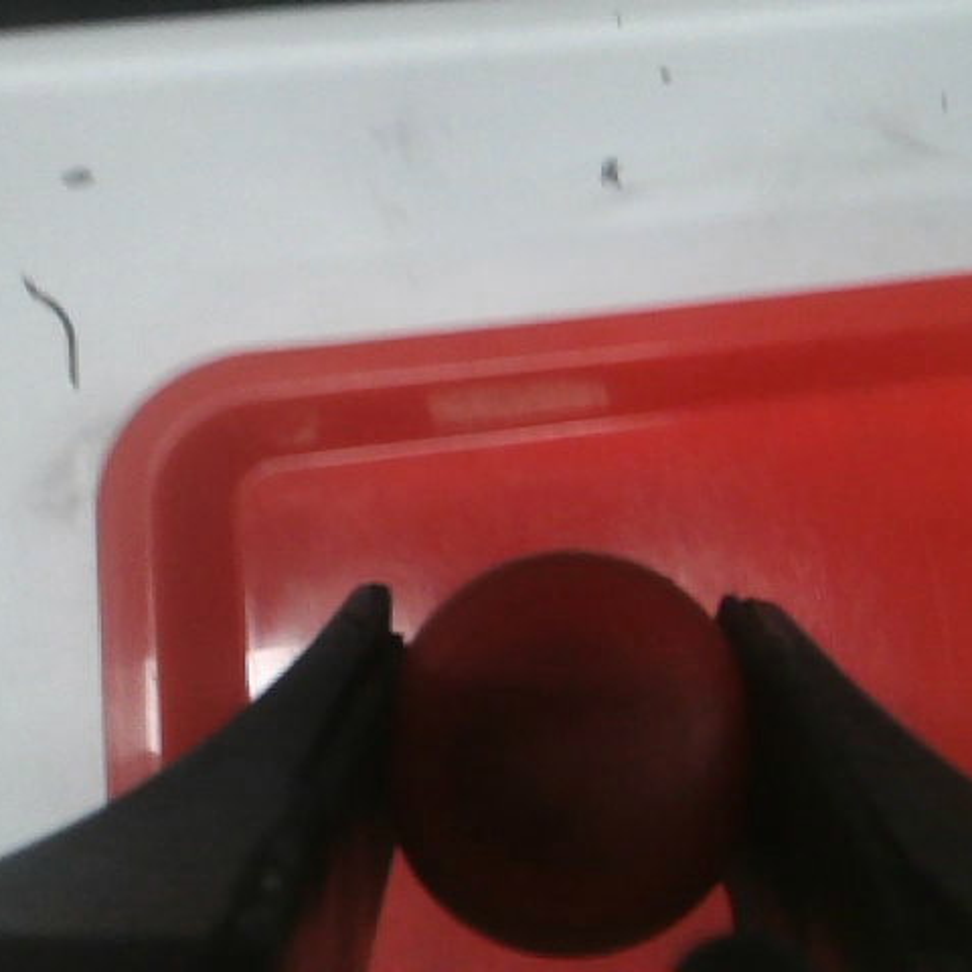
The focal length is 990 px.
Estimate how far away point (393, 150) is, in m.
0.280
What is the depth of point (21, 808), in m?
0.244
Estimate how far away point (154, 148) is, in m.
0.276
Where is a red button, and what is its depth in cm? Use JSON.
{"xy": [574, 752], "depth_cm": 9.5}
